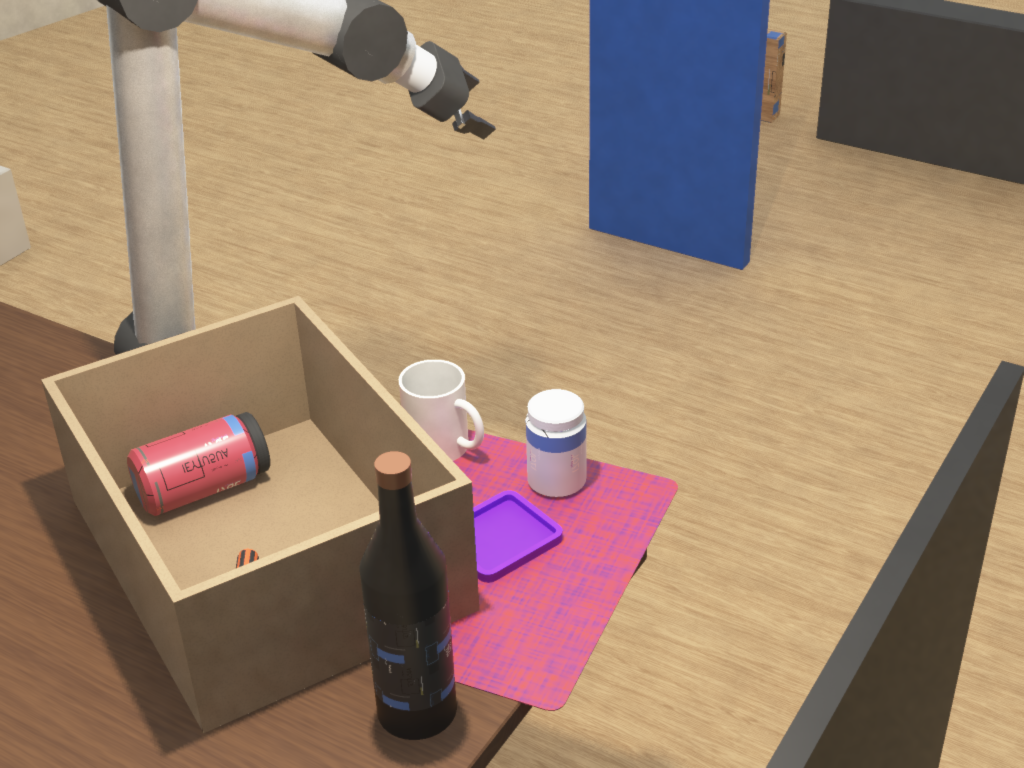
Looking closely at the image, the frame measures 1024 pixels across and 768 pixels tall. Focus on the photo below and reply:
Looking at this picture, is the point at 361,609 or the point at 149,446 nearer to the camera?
the point at 361,609

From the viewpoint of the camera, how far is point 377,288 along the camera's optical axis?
3453 millimetres

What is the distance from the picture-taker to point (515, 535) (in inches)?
61.80

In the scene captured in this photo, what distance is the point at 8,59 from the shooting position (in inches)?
182.97

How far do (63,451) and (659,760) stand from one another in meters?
1.136

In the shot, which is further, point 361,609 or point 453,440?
point 453,440

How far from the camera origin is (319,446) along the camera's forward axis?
1.707 meters

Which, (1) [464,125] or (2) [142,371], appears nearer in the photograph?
(2) [142,371]

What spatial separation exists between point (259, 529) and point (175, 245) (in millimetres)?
326

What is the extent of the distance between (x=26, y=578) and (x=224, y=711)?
32.3 cm

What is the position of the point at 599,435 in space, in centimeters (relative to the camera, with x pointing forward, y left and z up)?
(296.6, -17.9, -10.5)

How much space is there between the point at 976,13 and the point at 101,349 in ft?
8.584

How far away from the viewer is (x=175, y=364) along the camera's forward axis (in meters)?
1.610

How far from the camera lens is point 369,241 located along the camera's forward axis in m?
3.636

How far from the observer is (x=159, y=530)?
1.594m

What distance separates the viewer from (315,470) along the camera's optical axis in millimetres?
1671

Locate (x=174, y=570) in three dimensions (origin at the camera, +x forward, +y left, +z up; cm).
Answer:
(154.1, 35.9, -19.8)
